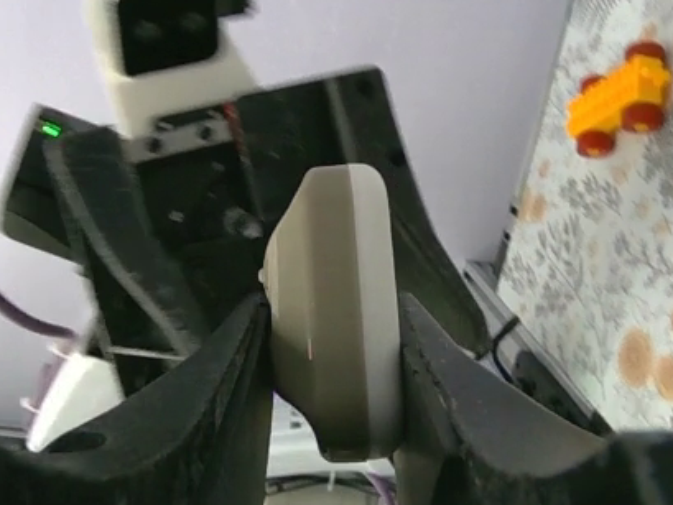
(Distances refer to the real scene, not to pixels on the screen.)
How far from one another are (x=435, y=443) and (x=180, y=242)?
0.690 ft

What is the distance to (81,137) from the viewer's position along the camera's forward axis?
0.794ft

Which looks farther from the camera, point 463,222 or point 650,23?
point 463,222

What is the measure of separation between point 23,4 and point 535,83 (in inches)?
21.63

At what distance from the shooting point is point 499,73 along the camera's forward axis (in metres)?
0.78

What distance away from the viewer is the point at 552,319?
0.62 m

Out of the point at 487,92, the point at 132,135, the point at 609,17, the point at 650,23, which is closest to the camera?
the point at 132,135

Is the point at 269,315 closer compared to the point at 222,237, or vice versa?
the point at 269,315

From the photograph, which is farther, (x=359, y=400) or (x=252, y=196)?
(x=252, y=196)

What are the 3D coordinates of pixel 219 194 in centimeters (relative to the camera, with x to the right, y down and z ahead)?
(-4.6, -2.3, 28.2)

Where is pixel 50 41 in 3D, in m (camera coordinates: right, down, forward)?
(-0.295, -0.217, 0.722)

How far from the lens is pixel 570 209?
614 millimetres

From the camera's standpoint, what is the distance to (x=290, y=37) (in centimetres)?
74.6

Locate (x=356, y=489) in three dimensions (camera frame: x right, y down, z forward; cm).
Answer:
(2.9, 34.5, 105.3)

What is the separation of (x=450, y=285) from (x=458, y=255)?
62.7 cm

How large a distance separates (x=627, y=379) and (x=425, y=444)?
46.3 cm

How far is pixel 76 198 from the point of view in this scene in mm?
234

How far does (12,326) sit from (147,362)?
2.137 feet

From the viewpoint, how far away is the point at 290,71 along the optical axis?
2.484 feet

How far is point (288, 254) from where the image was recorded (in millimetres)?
117

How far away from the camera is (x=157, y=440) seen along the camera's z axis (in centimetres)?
7.5

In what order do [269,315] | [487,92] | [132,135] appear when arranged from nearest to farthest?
1. [269,315]
2. [132,135]
3. [487,92]

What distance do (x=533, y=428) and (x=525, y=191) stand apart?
66.2cm
